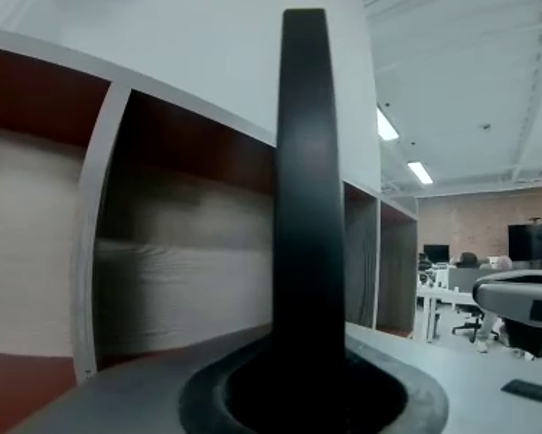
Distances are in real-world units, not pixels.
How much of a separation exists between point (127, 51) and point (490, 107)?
11.274 feet

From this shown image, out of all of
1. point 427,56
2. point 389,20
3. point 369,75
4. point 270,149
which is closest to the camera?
point 270,149

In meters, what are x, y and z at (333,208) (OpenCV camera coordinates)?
(0.018, -0.003, 0.061)

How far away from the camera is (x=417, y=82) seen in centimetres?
178.8

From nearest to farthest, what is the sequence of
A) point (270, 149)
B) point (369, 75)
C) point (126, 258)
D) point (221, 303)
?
point (270, 149)
point (126, 258)
point (221, 303)
point (369, 75)

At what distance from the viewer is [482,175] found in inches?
138.47

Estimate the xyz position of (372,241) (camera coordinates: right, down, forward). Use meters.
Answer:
(0.143, 0.036, 0.285)

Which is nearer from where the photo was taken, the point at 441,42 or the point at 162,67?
the point at 162,67

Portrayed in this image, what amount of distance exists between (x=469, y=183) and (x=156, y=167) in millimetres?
5905

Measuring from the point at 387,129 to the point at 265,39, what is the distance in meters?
2.228

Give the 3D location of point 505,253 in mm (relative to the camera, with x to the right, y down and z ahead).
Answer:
(5089, 838, 3133)

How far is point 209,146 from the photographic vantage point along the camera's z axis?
0.180 metres

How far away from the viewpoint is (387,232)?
1.671 ft

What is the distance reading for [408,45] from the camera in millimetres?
1377

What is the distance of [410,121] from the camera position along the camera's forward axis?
2510 millimetres

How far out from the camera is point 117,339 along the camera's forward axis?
19.8 cm

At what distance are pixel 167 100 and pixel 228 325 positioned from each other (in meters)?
0.280

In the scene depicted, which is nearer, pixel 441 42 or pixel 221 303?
pixel 221 303

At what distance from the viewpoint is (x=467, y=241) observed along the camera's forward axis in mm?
3812

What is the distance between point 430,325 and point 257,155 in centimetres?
334.6

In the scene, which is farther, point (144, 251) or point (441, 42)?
point (441, 42)

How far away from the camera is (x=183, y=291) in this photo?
25.5 centimetres

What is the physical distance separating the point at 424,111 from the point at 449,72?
750 millimetres
